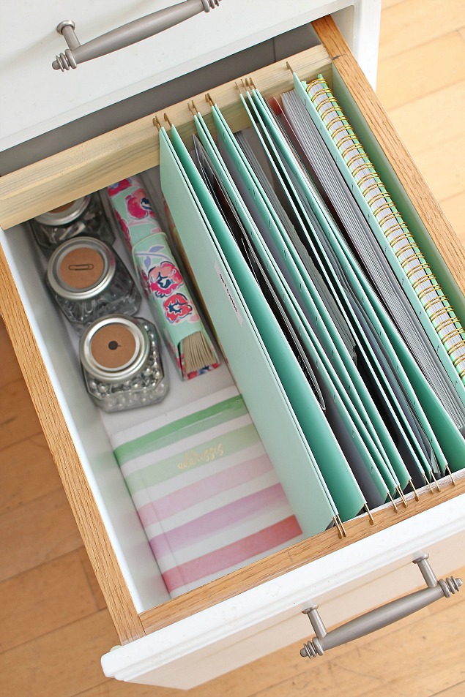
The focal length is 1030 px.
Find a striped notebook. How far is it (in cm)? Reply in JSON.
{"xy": [206, 491], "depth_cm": 79.1}
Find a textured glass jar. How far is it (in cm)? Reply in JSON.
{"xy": [122, 363], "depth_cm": 77.8}
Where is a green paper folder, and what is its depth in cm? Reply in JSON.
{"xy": [247, 351], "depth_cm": 67.6}
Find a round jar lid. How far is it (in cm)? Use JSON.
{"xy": [114, 348], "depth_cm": 78.2}
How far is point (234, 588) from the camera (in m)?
0.600
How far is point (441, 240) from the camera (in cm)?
63.9
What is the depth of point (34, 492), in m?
0.975
